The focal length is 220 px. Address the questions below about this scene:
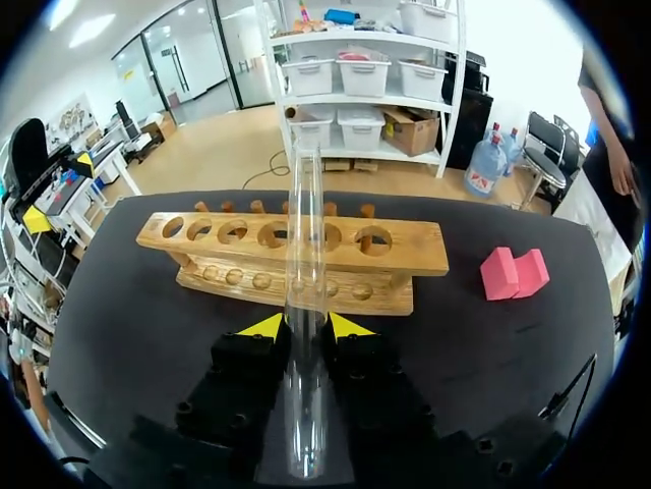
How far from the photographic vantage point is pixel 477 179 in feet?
3.845

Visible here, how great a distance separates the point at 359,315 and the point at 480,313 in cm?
12.7

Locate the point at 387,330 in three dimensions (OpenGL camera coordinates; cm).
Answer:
(6.4, -8.0, -16.4)

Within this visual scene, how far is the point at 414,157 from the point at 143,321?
63.22 inches

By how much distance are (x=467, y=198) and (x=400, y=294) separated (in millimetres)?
1542

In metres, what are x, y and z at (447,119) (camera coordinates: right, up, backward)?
(0.991, 0.863, -1.176)

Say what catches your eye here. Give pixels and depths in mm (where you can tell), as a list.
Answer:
- pink block [514,274]
- clear glass test tube [305,235]
- wooden rack [271,254]: 120 mm

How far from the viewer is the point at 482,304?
0.159 meters

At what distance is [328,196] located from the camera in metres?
0.271

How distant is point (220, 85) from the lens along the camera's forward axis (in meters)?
3.412

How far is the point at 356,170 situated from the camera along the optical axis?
1520 millimetres

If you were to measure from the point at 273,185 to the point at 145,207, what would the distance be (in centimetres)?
126.8

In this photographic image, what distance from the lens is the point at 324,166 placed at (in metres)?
1.531

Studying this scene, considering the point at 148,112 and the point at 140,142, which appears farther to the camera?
the point at 148,112

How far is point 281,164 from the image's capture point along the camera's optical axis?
1.701 m

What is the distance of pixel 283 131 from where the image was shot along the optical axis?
134.7 cm

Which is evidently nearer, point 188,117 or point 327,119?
point 327,119

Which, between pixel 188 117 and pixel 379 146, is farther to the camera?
pixel 188 117
